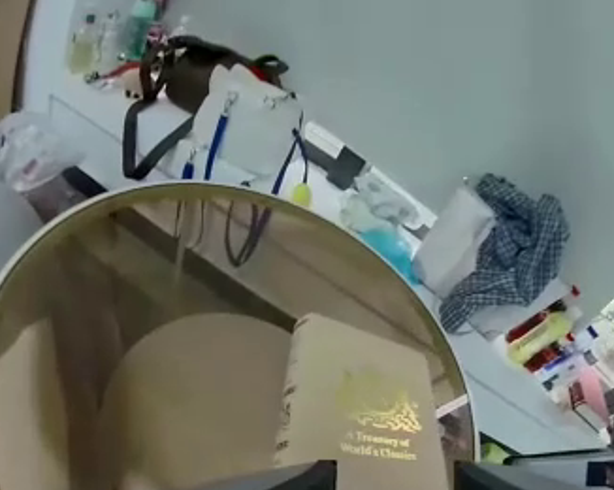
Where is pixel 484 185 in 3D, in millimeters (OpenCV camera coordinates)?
(387, -157, 574)

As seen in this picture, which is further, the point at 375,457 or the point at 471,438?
the point at 471,438

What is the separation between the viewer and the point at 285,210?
0.565 metres

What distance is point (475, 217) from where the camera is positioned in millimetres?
559

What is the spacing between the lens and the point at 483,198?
22.32 inches

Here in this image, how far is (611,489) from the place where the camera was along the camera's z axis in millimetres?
71

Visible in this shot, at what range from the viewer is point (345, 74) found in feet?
2.375

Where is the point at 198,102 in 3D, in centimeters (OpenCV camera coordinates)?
(-31.2, -39.8, 82.6)

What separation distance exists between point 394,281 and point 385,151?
1.240 feet

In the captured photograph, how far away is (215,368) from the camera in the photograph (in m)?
0.527

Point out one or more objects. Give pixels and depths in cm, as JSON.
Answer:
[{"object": "book", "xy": [364, 415], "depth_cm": 22.1}]

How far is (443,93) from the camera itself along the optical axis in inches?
24.21

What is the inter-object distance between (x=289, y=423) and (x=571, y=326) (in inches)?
29.16

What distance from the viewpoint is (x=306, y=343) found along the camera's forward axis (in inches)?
10.52

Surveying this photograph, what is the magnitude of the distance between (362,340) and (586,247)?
697mm

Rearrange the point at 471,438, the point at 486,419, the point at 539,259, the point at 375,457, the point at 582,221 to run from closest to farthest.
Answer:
the point at 375,457
the point at 471,438
the point at 539,259
the point at 582,221
the point at 486,419

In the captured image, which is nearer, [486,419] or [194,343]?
[194,343]

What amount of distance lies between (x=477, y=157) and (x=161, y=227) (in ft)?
2.197
